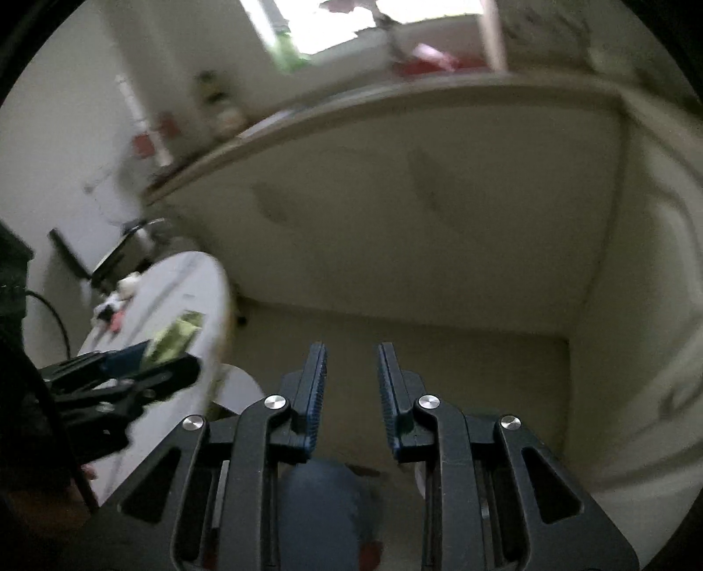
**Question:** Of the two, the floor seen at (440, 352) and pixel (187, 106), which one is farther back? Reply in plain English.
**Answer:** The farther one is pixel (187, 106).

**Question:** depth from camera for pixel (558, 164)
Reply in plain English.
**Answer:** The camera is 33.1 centimetres from pixel (558, 164).

